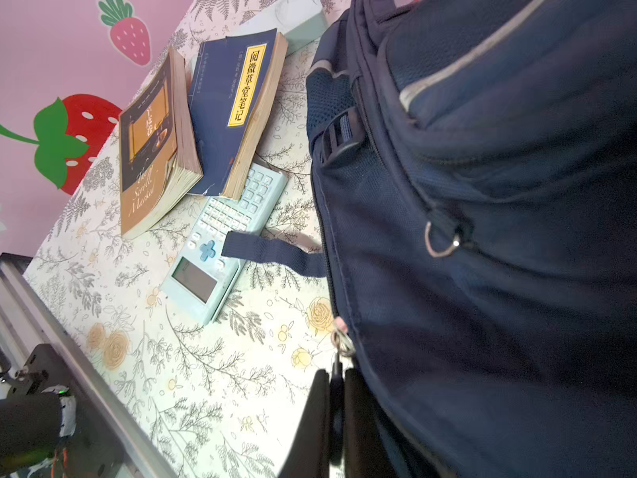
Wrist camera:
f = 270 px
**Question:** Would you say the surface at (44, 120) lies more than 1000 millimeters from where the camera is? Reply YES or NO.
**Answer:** NO.

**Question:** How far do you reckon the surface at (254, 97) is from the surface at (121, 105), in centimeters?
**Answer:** Approximately 37.8 centimeters.

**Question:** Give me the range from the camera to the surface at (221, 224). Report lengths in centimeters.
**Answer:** Approximately 29.7 centimeters.

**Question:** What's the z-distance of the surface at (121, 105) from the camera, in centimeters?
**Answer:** Approximately 52.0 centimeters.

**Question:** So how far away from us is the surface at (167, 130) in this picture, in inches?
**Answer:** Approximately 13.7 inches.

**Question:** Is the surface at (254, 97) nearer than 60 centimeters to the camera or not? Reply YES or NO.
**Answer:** YES.

